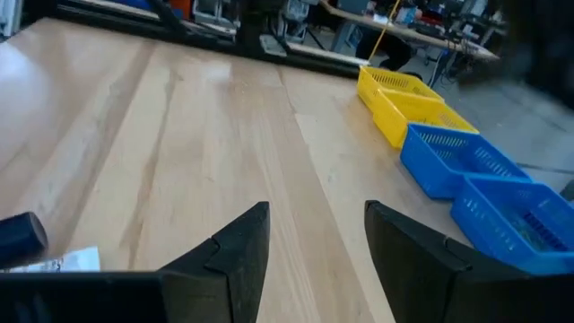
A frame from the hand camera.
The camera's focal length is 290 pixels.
1. To centre the dark bottle @ (x=18, y=235) in the photo, should the camera be panned left or right?
left
2. If I push the white tube from its right side, will it move toward the centre or away from the centre of the photo?
away from the centre
3. If the camera panned left, would the white tube's distance from the centre of the view grow?
no
